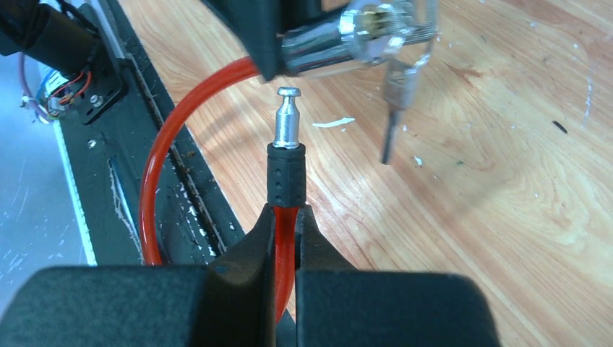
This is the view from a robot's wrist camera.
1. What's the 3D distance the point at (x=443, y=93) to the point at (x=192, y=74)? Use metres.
Close to 0.24m.
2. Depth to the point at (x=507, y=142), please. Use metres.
Estimated at 0.20m.
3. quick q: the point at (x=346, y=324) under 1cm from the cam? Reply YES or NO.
NO
